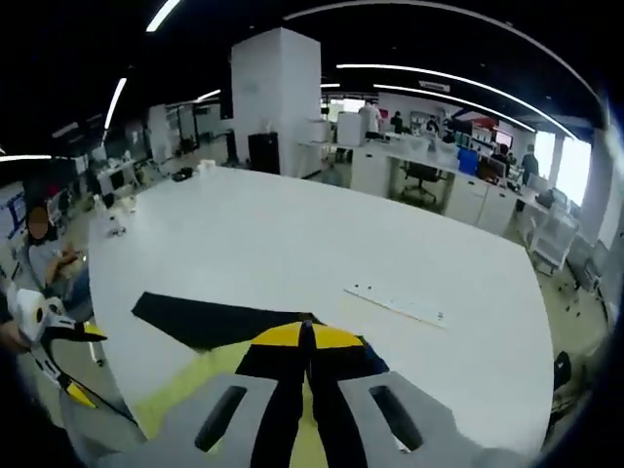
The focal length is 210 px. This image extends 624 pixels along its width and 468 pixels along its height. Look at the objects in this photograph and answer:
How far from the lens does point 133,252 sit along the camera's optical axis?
0.600 meters

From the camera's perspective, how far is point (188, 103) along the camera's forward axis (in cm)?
422.1

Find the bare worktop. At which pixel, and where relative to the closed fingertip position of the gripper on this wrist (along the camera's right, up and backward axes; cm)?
(292, 224), offset (-6.4, 9.2, -61.6)

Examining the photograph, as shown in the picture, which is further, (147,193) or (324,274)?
(147,193)

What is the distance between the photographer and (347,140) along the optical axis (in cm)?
219.8

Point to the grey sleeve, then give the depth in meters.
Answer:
(214,317), 0.408 meters

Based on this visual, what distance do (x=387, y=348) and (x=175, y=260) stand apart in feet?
2.127

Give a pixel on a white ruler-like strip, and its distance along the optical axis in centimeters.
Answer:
[400,304], 43.5 centimeters

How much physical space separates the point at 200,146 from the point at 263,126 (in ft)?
11.442

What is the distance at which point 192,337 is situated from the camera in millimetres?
356

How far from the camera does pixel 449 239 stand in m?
0.647

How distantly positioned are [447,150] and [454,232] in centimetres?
159.4

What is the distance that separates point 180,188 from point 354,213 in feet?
3.607

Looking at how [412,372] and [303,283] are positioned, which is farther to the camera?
[303,283]

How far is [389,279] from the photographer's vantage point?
0.507 meters

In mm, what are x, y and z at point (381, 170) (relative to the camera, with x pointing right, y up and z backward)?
(819, 715, -2106)

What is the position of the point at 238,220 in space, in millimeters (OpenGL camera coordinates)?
(-270, 54, -774)

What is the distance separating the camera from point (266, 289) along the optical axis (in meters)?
0.490

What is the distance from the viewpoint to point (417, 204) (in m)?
2.589

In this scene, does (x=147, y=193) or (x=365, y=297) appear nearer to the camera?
(x=365, y=297)
